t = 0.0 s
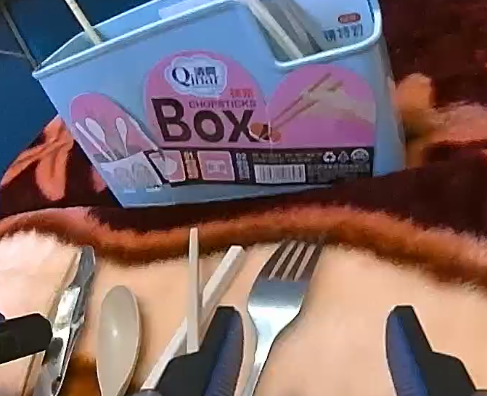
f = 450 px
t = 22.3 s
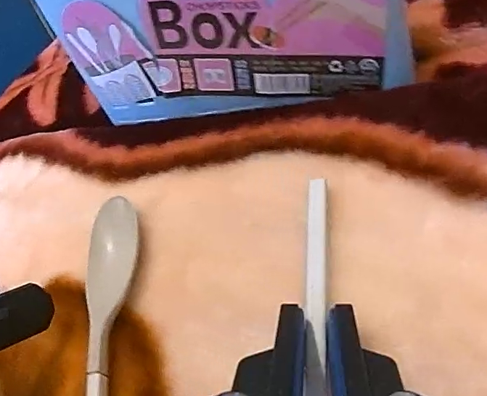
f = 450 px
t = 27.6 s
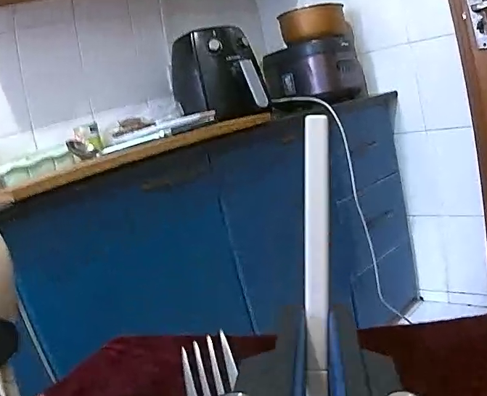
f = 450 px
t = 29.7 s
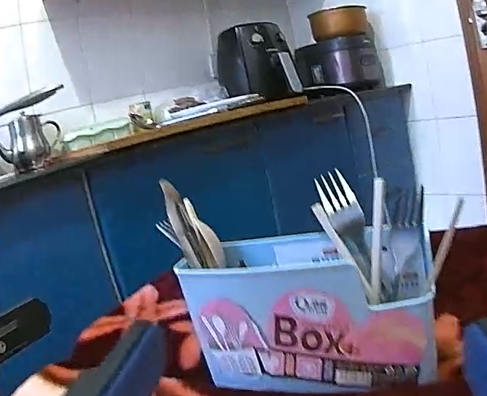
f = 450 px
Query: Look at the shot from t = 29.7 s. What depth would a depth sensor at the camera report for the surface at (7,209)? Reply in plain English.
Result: Roughly 741 mm from the viewpoint.
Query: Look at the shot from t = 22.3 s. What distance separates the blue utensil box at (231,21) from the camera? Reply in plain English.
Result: I'd estimate 188 mm.
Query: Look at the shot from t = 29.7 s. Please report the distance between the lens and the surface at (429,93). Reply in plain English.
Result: I'd estimate 1522 mm.
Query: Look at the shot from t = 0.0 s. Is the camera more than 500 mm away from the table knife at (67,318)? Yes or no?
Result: No
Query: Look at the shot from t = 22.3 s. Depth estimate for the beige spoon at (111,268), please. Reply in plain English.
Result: Roughly 172 mm from the viewpoint.
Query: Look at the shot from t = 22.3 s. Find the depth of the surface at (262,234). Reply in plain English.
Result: 161 mm.
